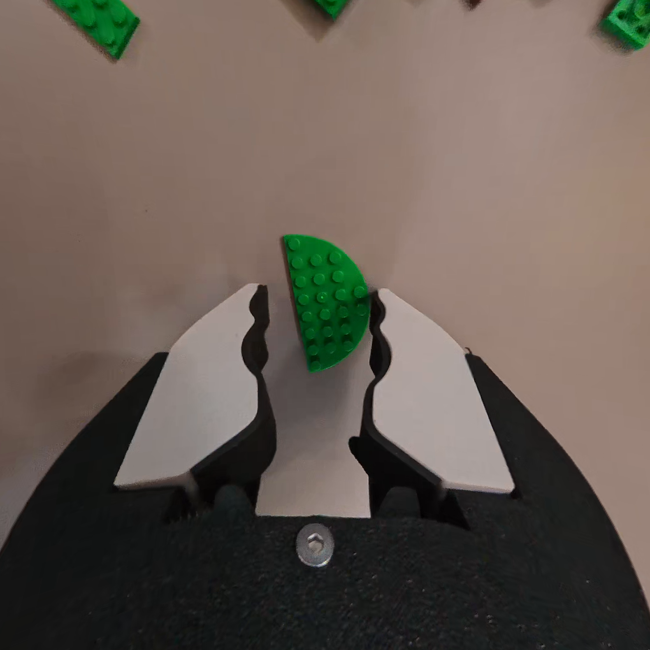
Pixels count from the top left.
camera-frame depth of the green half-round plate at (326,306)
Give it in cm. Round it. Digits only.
15
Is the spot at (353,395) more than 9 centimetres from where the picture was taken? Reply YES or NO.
YES
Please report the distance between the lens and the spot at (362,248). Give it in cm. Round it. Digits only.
14
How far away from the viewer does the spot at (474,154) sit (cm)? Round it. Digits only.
13
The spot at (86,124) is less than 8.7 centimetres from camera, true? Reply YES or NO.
NO
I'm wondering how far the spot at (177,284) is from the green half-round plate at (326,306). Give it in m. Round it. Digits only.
0.07
